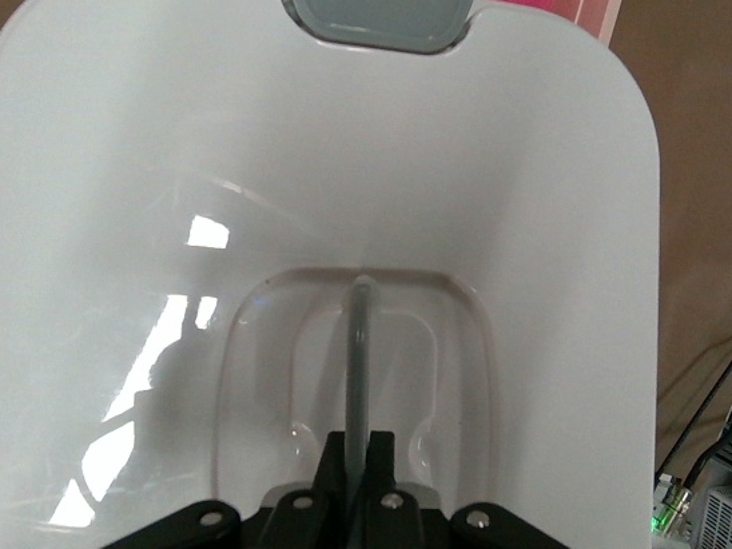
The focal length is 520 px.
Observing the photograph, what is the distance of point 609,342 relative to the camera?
0.626 ft

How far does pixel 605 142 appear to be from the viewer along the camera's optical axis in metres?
0.178

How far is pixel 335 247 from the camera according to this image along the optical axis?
0.190 m

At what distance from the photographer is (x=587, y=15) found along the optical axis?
404 mm

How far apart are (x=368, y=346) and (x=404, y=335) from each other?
3.7cm

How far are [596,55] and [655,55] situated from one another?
0.515 m

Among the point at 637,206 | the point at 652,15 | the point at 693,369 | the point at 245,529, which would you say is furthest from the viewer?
the point at 693,369

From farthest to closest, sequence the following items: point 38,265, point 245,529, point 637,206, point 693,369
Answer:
point 693,369 → point 637,206 → point 38,265 → point 245,529

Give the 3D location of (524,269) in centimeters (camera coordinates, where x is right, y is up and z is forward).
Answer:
(6.0, 0.2, 19.5)

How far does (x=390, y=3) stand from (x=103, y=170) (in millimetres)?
103

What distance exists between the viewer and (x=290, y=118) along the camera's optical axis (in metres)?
0.172

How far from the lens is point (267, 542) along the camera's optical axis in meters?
0.099

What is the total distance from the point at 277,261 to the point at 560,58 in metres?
0.120

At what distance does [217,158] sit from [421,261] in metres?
0.081

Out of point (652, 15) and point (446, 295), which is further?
point (652, 15)

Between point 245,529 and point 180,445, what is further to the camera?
point 180,445

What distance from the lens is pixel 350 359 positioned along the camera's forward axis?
161mm

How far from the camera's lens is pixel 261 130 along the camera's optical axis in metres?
0.172

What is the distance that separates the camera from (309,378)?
18.9cm

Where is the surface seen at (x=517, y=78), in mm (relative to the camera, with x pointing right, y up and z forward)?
(52, 67, 174)

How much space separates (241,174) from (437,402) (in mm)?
111

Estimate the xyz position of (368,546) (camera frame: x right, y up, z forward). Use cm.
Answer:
(0.0, -5.0, 9.5)

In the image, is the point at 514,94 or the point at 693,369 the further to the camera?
the point at 693,369
